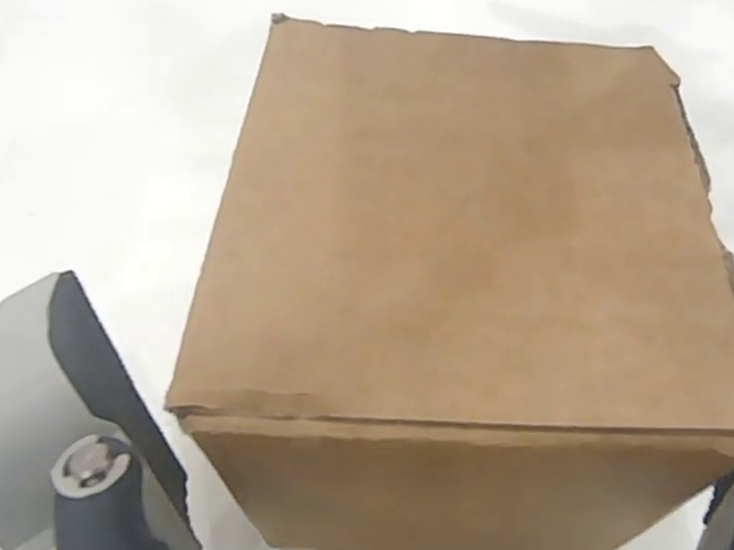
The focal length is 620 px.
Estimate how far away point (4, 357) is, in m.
0.086
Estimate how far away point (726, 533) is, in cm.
8.2
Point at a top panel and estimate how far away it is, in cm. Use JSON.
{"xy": [455, 272], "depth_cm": 9.2}
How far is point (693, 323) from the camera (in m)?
0.090
